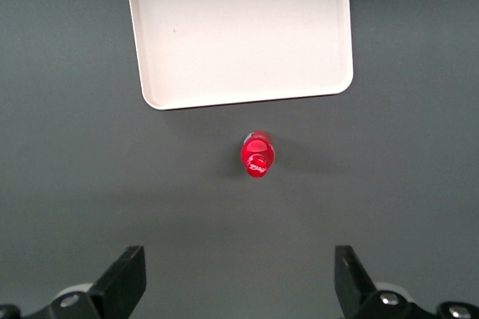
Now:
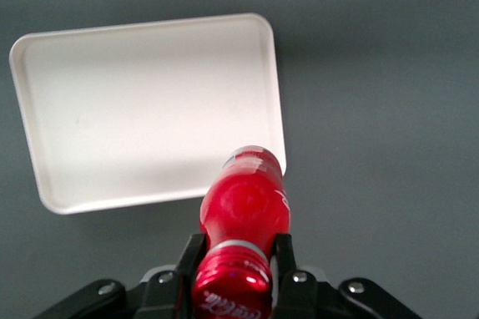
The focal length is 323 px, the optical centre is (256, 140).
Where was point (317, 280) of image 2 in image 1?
on the gripper
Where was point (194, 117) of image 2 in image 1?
[273, 29]
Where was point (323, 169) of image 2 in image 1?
[386, 82]
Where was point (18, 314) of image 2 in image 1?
[119, 196]
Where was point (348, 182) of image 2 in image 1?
[408, 95]
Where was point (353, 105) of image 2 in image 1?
[417, 22]
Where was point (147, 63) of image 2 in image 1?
out of view
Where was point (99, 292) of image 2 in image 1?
on the gripper
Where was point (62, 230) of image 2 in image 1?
[157, 125]
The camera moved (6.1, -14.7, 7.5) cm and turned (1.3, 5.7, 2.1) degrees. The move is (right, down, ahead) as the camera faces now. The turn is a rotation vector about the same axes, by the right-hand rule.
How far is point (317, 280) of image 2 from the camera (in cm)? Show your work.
Same point in image 1: it moves with the camera, so can't triangulate
Estimated depth ~ 10.7 cm
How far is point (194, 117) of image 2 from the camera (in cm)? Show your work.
Same point in image 1: (273, 29)
Lens distortion: small
Without the rotation = (273, 29) rotated by (-1.3, -5.7, -2.1) degrees = (237, 37)
Parallax in y = 37 - 117 = -80 px
Pixels from centre = 37 - 140 = -103 px
Depth = (focal length * move down - pixels from centre * move ahead) / parallax = (323 * (-14.7) - (-103) * 7.5) / (-80) = (-4748.1 - (-772.5)) / (-80) = -3975.6 / (-80) = 49.7 cm
